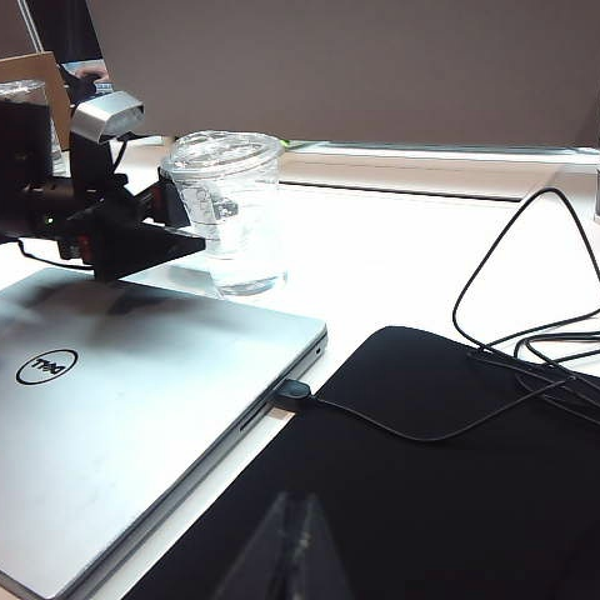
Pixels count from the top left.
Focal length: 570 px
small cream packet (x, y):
not in frame
